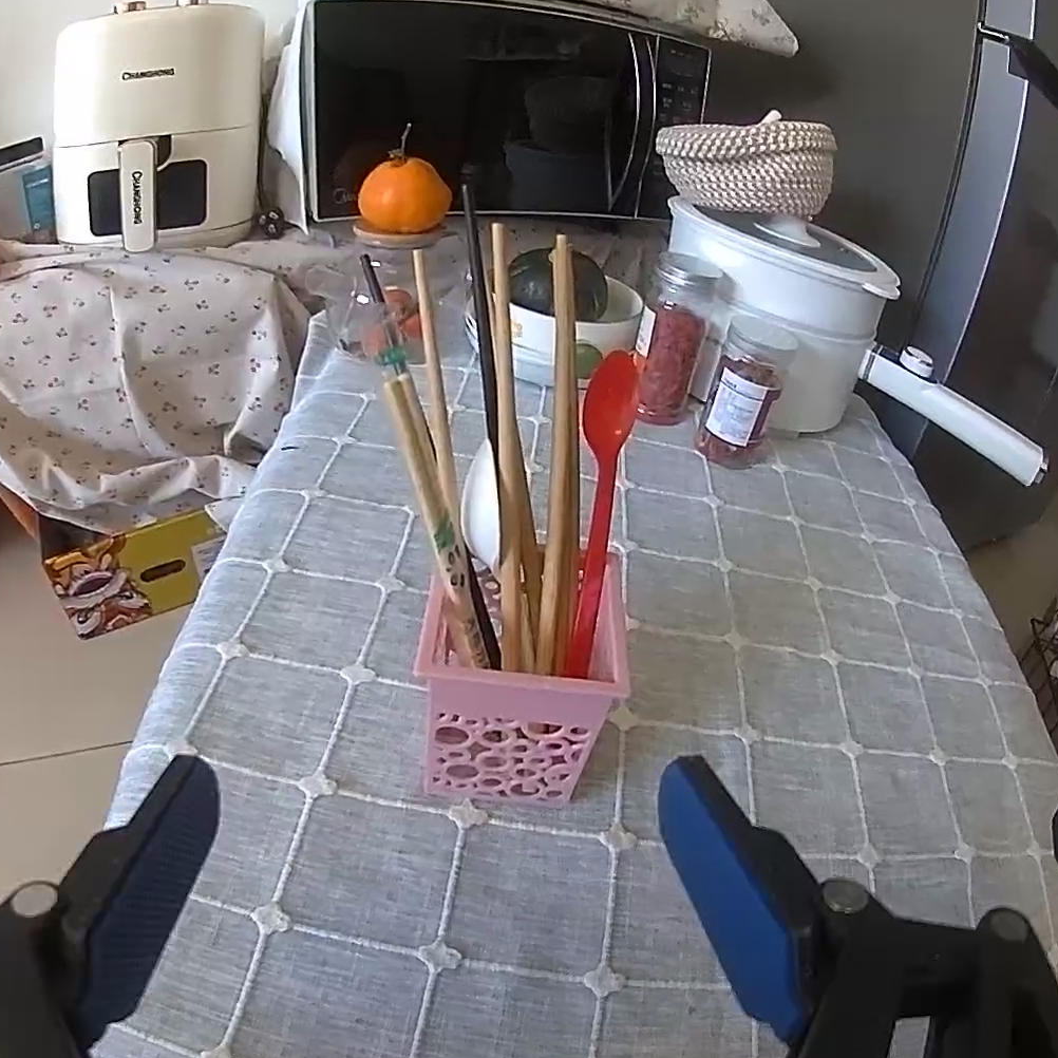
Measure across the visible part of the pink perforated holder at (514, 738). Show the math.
Physical size ≈ 7.4 cm
Opposite edges: (428, 694), (628, 676)
Apparent size = √((628 − 428)² + (694 − 676)²) = 201 px
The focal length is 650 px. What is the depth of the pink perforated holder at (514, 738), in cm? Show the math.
Depth = focal length × physical size ÷ apparent size = 650 × 7.4 ÷ 201 = 23.9 cm
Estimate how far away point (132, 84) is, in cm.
43.4
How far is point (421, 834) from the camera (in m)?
0.28
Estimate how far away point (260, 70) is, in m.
0.51
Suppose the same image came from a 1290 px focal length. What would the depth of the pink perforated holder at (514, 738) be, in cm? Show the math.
Depth = focal length × physical size ÷ apparent size = 1290 × 7.4 ÷ 201 = 47.5 cm
